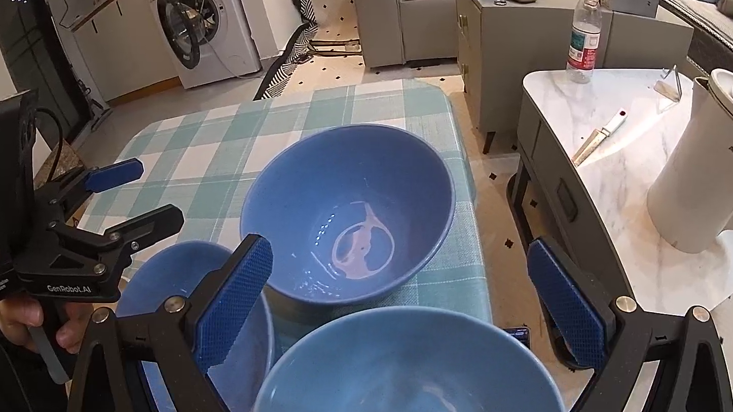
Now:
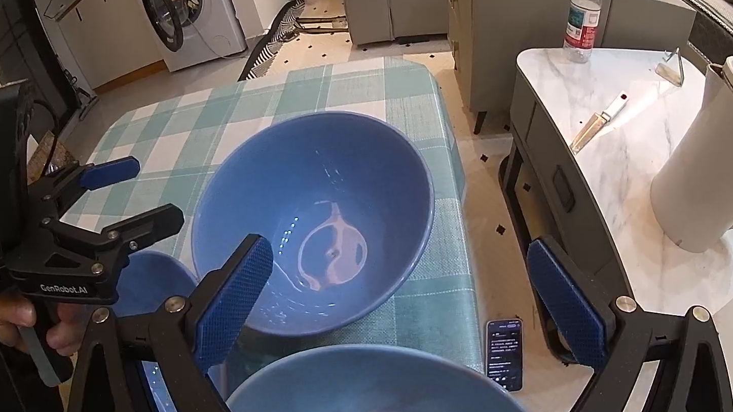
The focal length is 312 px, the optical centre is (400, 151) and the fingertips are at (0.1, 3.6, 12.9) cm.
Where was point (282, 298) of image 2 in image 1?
[319, 284]
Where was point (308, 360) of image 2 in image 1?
[342, 328]
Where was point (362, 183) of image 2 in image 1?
[390, 186]
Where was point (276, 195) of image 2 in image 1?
[313, 195]
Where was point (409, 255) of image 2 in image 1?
[431, 244]
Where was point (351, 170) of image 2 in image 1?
[379, 175]
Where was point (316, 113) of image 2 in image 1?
[346, 126]
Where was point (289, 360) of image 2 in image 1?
[323, 329]
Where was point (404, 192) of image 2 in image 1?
[428, 193]
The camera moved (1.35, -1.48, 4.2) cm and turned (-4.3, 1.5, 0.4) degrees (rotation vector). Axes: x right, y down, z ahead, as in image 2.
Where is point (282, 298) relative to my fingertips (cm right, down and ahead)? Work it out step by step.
Same point in image 1: (319, 284)
Lens distortion: too large to triangulate
Depth ≈ 19.4 cm
Right of the camera ≈ -8.5 cm
Down from the camera ≈ 10.6 cm
From the fingertips = (right, down, depth) - fingertips = (-8.5, 10.6, 19.4) - (0.1, 3.6, 12.9) = (-8.6, 7.0, 6.5) cm
Between the fingers? no
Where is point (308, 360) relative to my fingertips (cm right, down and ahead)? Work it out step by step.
Same point in image 1: (342, 328)
Lens distortion: too large to triangulate
Depth ≈ 12.1 cm
Right of the camera ≈ -4.4 cm
Down from the camera ≈ 10.1 cm
From the fingertips = (right, down, depth) - fingertips = (-4.4, 10.1, 12.1) - (0.1, 3.6, 12.9) = (-4.5, 6.5, -0.8) cm
Between the fingers? no
